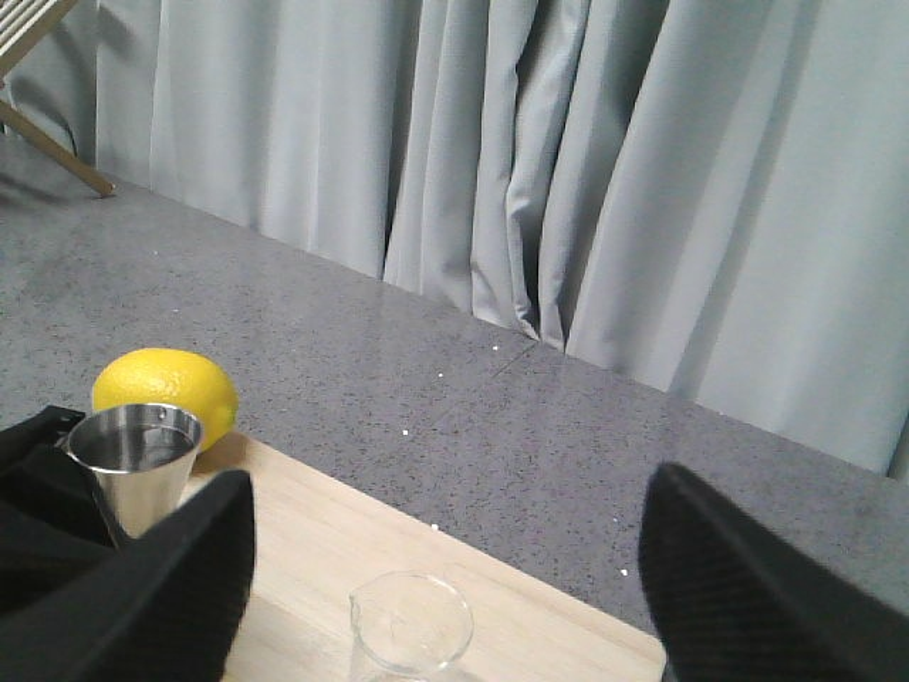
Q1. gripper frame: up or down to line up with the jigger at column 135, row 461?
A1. down

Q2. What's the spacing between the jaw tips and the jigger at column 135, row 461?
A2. 205 mm

